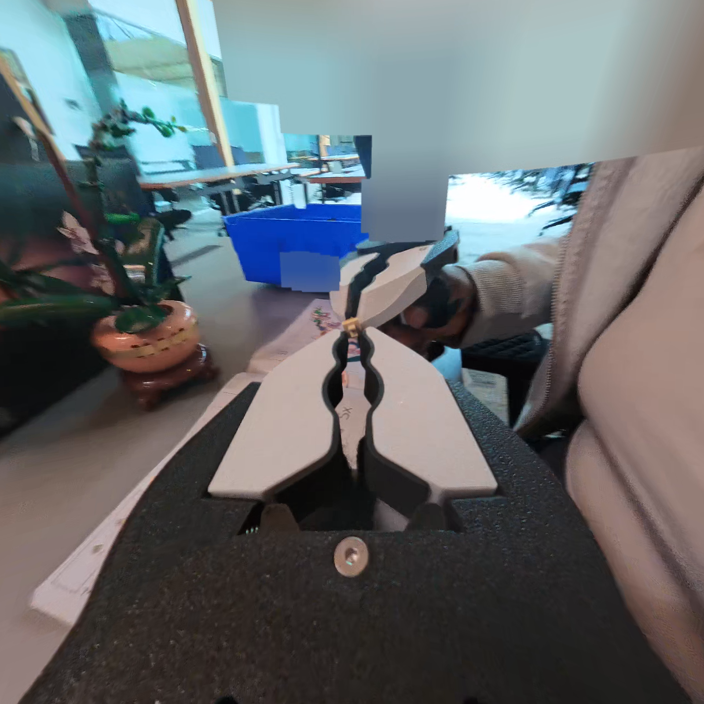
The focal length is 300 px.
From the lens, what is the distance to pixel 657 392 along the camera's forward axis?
0.151 metres

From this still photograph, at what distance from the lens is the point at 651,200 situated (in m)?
0.170

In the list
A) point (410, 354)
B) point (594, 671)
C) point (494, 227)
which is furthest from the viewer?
point (494, 227)

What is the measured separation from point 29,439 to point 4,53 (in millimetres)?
5421

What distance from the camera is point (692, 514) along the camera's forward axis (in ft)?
0.408

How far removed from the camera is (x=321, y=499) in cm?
7.4

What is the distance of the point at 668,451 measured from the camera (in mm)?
138

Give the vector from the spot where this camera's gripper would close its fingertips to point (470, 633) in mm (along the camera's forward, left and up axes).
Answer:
(-103, -17, -48)

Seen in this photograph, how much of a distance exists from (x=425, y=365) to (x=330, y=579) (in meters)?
0.070

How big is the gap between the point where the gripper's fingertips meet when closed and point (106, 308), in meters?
0.220

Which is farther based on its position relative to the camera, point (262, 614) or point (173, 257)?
point (173, 257)

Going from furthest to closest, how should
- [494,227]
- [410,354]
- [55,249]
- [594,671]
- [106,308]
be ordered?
1. [494,227]
2. [55,249]
3. [106,308]
4. [410,354]
5. [594,671]

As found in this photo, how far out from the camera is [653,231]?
0.176 meters

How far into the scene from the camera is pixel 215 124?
383.7 cm

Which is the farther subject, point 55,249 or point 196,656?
point 55,249

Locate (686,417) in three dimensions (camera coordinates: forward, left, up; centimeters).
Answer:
(13.5, -15.3, -3.0)

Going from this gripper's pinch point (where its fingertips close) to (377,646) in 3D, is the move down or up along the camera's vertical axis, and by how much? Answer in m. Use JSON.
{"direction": "down", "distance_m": 0.049}

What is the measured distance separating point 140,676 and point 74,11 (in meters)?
6.092

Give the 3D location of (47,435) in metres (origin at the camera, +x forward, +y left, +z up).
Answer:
(0.241, 0.248, -0.068)

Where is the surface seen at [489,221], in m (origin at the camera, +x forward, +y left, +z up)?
(3.709, -1.729, 1.637)

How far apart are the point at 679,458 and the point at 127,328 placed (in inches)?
12.95

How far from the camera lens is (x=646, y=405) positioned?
15.4 cm

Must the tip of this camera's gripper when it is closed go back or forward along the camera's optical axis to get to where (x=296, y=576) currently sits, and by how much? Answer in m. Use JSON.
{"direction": "back", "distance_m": 0.097}

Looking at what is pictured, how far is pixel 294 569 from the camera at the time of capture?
0.048 m

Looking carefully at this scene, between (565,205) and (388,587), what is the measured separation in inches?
183.51

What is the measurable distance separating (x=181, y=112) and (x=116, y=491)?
5.662 metres

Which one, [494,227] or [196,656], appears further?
[494,227]
